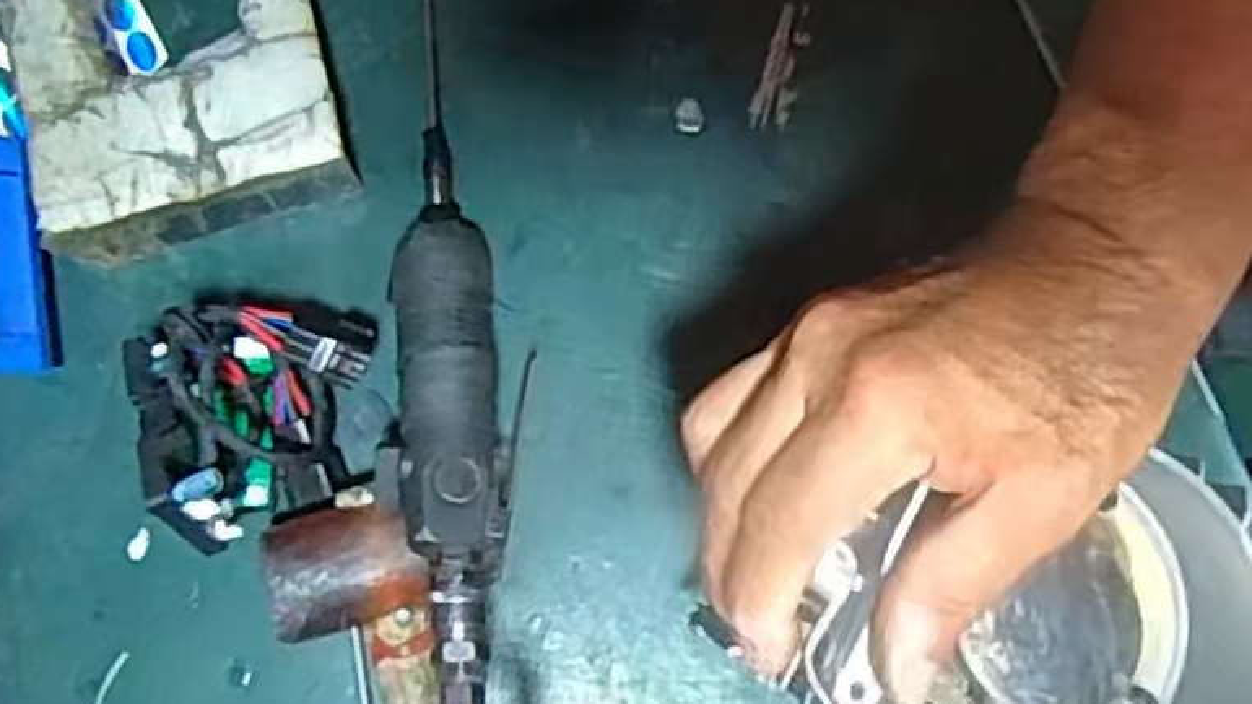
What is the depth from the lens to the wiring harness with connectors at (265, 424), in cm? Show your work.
Edges: (211, 293), (209, 555)
Physical span across the line of sight ≈ 11.5 cm
Apparent span = √((211 − 209)² + (555 − 293)²) = 262 px
Focal length ≈ 1170 px
Distance from the camera = focal length × physical span ÷ apparent span = 1170 × 11.5 ÷ 262 = 51.4 cm
